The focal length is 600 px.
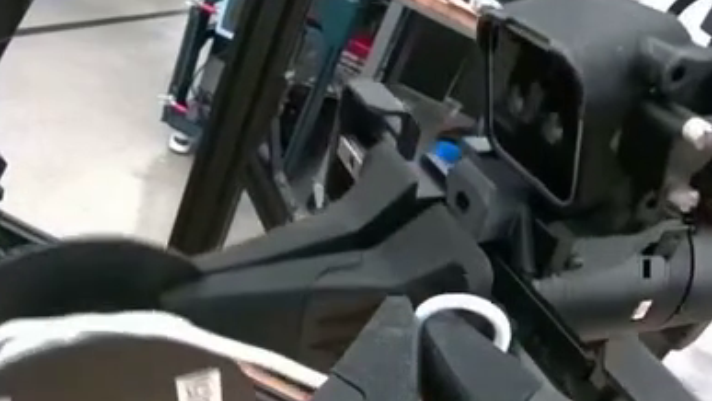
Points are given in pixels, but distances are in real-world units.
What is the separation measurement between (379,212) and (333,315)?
32mm

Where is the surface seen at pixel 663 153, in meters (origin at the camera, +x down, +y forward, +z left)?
(-0.011, 0.141, -0.073)

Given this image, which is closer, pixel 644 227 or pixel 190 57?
pixel 644 227

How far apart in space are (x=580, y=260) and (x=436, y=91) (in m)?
3.251

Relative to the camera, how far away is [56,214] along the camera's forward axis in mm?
1852

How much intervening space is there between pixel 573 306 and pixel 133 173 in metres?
2.240

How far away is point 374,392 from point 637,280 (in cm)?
12.9

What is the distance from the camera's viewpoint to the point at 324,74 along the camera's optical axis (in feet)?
7.582

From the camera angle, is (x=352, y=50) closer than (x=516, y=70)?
No

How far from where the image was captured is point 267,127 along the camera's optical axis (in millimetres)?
440

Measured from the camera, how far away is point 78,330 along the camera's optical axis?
11.7 cm

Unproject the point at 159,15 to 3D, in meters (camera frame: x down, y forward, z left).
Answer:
(-1.213, 3.971, 1.293)

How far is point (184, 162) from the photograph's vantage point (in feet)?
7.958

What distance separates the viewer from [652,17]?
0.457 feet

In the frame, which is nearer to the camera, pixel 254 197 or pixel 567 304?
pixel 567 304

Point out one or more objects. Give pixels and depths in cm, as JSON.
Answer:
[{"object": "reel", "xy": [65, 379], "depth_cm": 10.7}]

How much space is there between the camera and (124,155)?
2.303 metres

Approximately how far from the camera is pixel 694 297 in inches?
7.33
